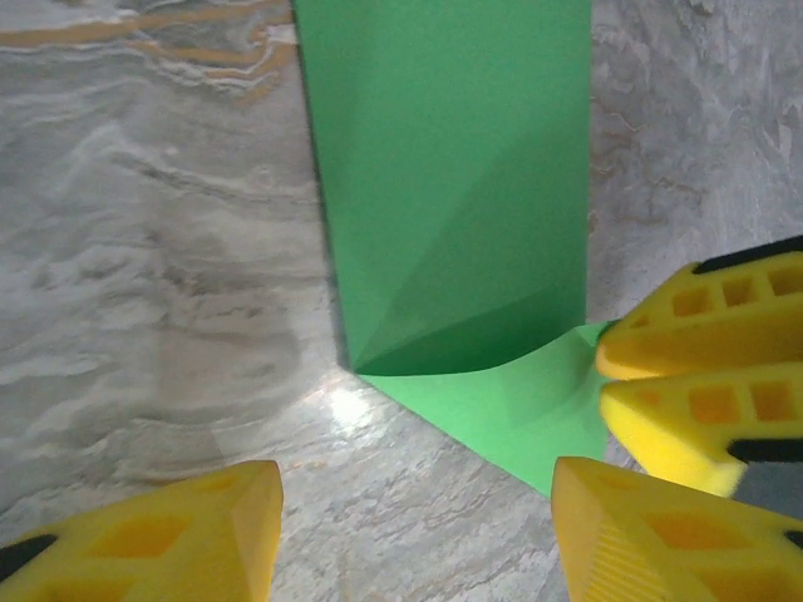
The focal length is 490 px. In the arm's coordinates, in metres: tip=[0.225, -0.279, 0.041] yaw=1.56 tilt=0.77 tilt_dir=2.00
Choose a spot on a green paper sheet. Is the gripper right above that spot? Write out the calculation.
Green paper sheet: at (449, 105)
Where the gripper would land: (334, 440)
Error right in the image ≈ 0.034 m
Error up in the image ≈ 0.079 m
Image right, in the arm's axes = (cos(yaw), sin(yaw)) = (cos(1.56), sin(1.56)) = (0.011, 1.000)
Image up, in the arm's axes = (-sin(yaw), cos(yaw)) = (-1.000, 0.011)
Move = error right · image right + error up · image up = 0.034 · (0.011, 1.000) + 0.079 · (-1.000, 0.011) = (-0.079, 0.035) m
Target = tip + move = (0.225, -0.279) + (-0.079, 0.035) = (0.146, -0.244) m
Distance to move = √((-0.079)² + 0.035²) = 0.086 m
Lined up (within 0.02 m)? 0.086 ≥ 0.02, so no
